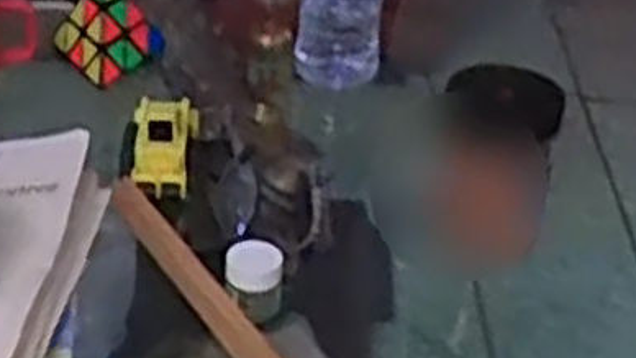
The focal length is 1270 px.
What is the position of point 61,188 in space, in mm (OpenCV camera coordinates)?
(-164, 6, 804)

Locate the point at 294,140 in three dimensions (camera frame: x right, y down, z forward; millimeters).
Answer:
(-24, -39, 1300)

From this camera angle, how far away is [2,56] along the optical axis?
3.263ft

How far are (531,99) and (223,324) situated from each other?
242 millimetres

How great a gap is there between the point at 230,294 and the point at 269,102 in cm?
54.0

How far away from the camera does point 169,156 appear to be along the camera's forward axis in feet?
2.87

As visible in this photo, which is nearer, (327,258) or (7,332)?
(7,332)

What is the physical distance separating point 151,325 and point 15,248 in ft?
1.47

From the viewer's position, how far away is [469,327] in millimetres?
1422

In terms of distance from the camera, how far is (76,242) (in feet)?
2.61

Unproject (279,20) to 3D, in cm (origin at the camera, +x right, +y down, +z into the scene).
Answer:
(-3.8, -15.4, 125.0)

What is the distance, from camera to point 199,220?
86.2 cm

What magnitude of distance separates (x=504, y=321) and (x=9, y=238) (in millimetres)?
782

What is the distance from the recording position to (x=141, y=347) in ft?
3.90

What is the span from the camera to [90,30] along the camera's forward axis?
3.362 ft

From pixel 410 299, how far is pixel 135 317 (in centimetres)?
36.5

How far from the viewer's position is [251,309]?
769mm

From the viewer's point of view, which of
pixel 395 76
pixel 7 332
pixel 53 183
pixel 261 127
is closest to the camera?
pixel 7 332

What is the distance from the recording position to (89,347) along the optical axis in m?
1.18

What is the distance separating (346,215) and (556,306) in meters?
0.26

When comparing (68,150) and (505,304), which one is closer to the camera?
(68,150)

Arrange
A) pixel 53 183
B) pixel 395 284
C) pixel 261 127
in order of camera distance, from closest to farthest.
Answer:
pixel 53 183
pixel 261 127
pixel 395 284
